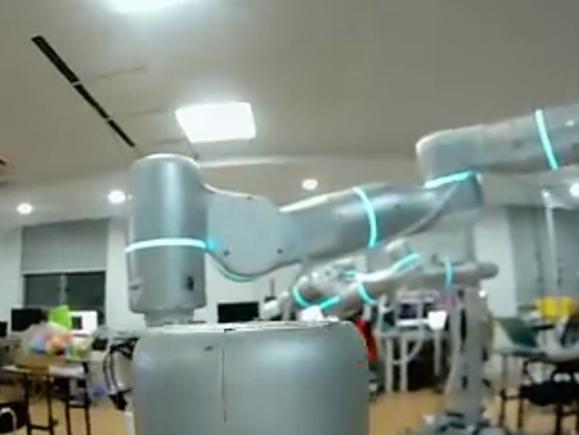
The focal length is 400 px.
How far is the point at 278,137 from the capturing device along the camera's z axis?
3.72m

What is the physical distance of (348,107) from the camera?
322.5 cm

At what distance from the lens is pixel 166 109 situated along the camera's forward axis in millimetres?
3034

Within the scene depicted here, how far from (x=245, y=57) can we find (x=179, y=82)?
0.54 m

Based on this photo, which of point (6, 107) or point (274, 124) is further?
point (274, 124)

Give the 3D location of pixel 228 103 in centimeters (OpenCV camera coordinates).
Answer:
(-46.5, -90.6, 306.3)

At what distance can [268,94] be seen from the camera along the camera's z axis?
2974 millimetres

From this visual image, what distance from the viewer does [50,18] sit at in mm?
1787

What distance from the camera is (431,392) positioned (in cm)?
405.4

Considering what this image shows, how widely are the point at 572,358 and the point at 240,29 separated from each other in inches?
99.75

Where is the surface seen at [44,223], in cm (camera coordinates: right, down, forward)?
(-343.8, -0.9, 493.6)

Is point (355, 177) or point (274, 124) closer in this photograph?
point (274, 124)

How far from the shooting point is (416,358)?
4502 mm

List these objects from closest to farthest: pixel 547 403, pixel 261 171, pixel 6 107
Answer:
pixel 547 403
pixel 6 107
pixel 261 171

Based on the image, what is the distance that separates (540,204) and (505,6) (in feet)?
11.07

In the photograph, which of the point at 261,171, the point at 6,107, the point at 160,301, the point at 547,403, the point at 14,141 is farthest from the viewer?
the point at 261,171

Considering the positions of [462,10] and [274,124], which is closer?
[462,10]

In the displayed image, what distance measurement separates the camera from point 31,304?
4.63 m

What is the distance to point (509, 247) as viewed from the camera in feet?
16.99

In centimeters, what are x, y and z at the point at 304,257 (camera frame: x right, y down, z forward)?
(2.2, 5.7, 57.9)

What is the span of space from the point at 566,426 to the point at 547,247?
2770 mm

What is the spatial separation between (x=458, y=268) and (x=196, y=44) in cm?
198.7

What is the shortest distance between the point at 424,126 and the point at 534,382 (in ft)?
7.80
